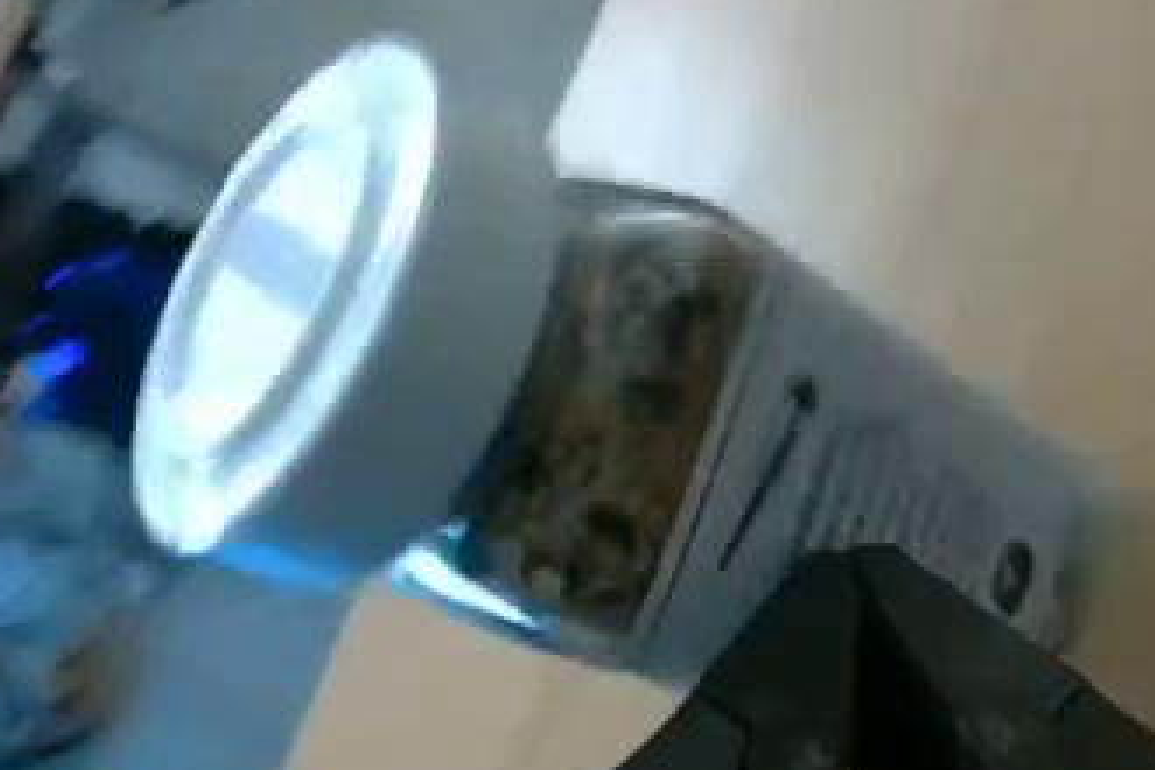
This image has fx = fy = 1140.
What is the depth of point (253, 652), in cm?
231.9
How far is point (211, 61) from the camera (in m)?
3.97
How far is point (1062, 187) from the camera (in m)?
0.17
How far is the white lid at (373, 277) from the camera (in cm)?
9.0
